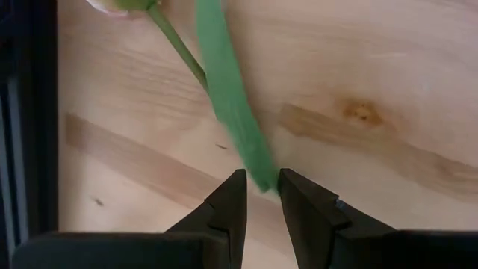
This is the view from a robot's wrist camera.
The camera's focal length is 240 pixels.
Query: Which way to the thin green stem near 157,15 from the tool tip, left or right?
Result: left
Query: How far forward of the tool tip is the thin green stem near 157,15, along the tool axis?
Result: 2.3 cm
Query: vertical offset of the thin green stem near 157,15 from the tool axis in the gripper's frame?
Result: 7.0 cm up
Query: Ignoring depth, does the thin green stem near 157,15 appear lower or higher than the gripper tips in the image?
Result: higher
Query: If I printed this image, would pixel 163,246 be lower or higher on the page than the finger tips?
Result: lower
